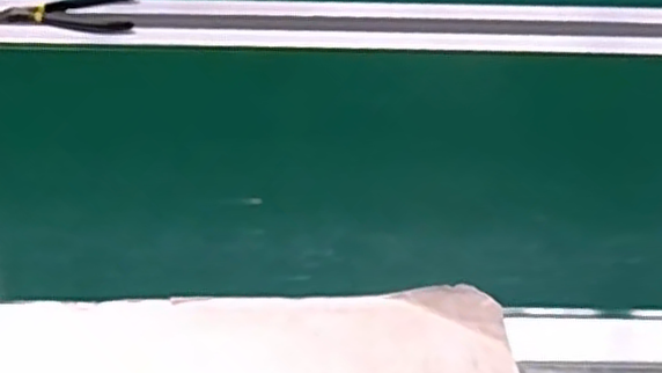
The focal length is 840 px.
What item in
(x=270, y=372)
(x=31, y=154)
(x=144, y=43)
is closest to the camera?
(x=270, y=372)

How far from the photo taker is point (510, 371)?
48.6cm

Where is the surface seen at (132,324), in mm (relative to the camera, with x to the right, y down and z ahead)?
(-119, 83, 498)

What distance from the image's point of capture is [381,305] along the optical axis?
1.731 feet

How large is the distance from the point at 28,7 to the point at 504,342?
64.0 cm

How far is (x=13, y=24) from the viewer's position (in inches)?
34.78

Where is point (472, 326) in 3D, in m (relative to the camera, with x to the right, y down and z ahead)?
(0.085, 0.084, 0.512)

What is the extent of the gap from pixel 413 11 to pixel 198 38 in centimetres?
25.0

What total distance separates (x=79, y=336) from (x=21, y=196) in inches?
23.01

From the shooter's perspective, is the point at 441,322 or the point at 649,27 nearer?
the point at 441,322

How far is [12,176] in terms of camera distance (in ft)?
3.301

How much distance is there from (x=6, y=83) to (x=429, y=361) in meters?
0.633

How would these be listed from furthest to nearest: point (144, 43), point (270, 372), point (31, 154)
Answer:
point (31, 154), point (144, 43), point (270, 372)

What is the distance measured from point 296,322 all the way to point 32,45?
52.9cm

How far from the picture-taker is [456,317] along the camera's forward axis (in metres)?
0.516

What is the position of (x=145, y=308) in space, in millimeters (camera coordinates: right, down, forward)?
(-114, 75, 510)

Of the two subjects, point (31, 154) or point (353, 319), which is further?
point (31, 154)

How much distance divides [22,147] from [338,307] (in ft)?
1.946

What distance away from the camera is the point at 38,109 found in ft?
3.098

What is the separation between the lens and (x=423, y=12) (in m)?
0.960

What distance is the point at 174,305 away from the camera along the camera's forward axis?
20.23 inches

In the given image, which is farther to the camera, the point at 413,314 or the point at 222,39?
the point at 222,39

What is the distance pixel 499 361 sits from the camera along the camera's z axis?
49.0 centimetres
